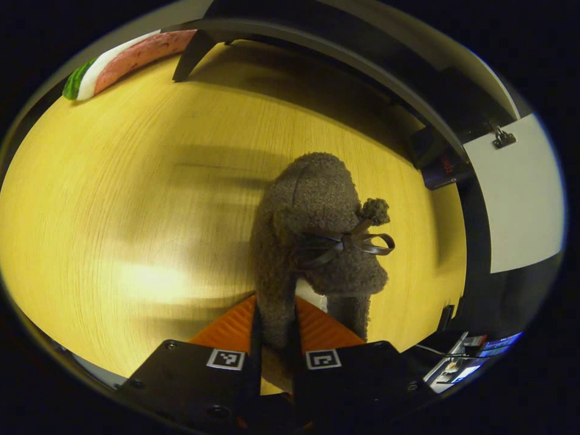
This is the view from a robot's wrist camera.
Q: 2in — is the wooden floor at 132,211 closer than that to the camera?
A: no
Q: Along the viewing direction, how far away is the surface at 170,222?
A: about 13.9cm
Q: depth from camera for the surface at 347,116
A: about 27.9cm
